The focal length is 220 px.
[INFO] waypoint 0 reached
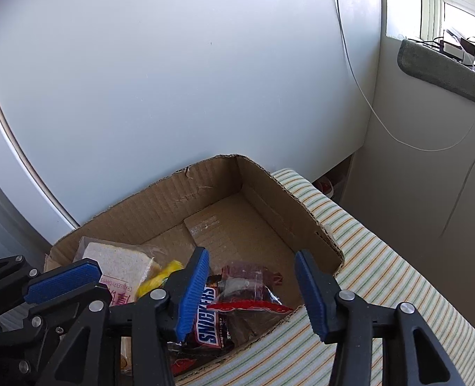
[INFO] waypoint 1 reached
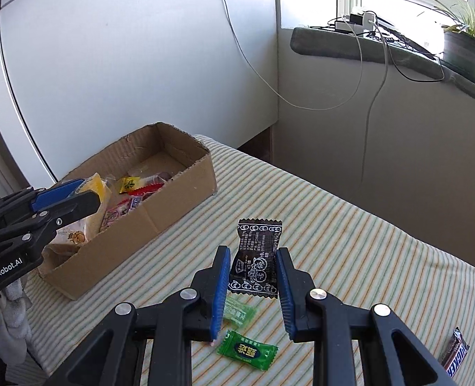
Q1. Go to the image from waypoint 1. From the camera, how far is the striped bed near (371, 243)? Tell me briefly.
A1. Approximately 202 millimetres.

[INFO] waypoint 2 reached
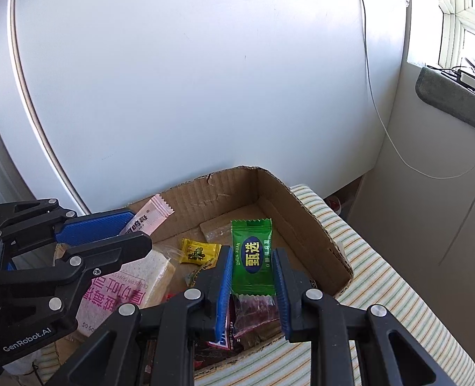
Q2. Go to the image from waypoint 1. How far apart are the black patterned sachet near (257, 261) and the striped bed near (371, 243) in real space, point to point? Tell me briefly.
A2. Close to 167 millimetres.

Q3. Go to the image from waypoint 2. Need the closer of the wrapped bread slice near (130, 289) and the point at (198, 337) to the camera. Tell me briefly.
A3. Looks like the point at (198, 337).

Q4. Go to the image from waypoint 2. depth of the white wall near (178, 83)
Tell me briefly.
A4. That's 173 millimetres.

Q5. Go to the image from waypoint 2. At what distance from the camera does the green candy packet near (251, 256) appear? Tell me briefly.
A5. It's roughly 116 millimetres from the lens.

